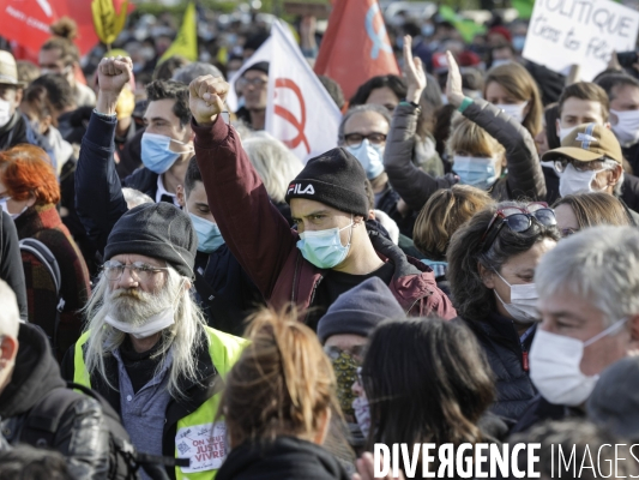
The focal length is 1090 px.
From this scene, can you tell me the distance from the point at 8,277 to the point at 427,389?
8.47ft

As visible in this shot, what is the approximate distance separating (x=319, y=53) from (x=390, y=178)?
3.60 metres

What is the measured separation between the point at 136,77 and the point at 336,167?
10587 mm

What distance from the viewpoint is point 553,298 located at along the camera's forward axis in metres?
3.02

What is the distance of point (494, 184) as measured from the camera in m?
6.40

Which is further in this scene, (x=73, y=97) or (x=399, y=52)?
(x=399, y=52)

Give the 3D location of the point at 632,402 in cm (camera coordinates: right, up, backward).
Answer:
(74, -38, -255)

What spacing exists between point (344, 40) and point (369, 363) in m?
6.46

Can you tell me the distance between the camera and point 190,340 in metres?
4.09

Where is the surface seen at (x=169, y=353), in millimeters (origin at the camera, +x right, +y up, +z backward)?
(-561, -424, -4070)

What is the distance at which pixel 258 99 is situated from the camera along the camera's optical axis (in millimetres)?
8902

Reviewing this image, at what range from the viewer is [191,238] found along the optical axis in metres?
4.35

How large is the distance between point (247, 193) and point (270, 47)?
4262mm

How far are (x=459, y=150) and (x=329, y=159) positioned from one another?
2080 mm

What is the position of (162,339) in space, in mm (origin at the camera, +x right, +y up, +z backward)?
(-600, -378, -4152)

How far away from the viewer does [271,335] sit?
2.83 meters

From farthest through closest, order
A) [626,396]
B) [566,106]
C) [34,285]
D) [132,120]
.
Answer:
[132,120] → [566,106] → [34,285] → [626,396]

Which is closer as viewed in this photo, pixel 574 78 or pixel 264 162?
pixel 264 162

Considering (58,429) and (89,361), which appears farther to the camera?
(89,361)

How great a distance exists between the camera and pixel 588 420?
2.56 meters

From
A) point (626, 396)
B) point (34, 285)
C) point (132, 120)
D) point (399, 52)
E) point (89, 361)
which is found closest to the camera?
point (626, 396)

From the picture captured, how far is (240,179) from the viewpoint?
443cm

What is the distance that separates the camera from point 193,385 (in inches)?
155
